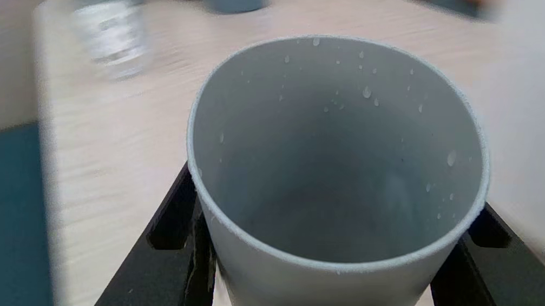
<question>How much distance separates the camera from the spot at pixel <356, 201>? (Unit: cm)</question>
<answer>13.7 centimetres</answer>
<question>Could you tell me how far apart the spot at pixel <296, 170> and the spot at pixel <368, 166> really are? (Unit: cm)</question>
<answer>2.7 centimetres</answer>
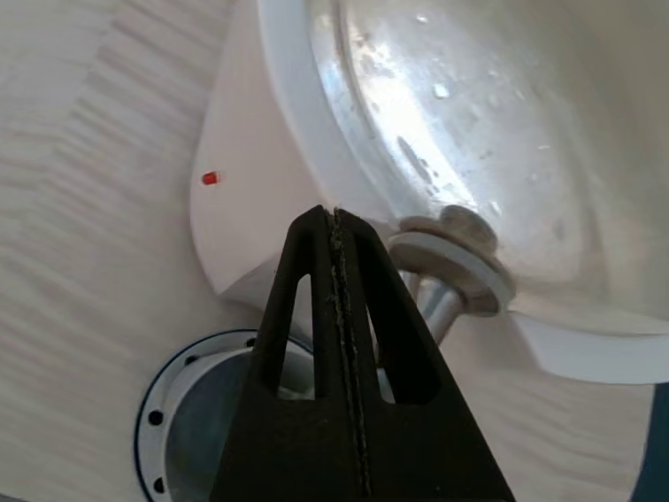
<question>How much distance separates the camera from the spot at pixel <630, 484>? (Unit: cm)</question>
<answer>43.2 centimetres</answer>
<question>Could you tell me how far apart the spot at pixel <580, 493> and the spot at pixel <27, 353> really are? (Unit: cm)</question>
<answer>38.4 centimetres</answer>
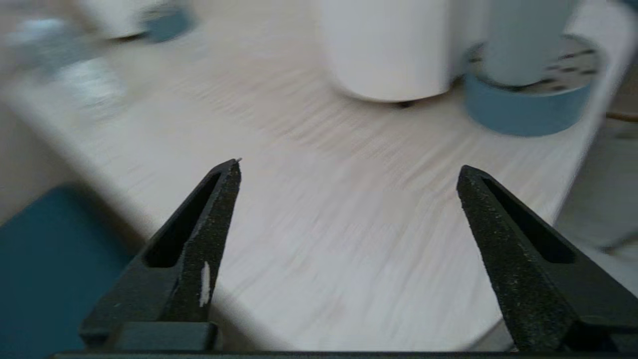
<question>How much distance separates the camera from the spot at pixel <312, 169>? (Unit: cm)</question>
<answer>38.0 centimetres</answer>
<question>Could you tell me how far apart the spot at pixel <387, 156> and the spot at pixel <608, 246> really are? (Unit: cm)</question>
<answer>100.0 centimetres</answer>
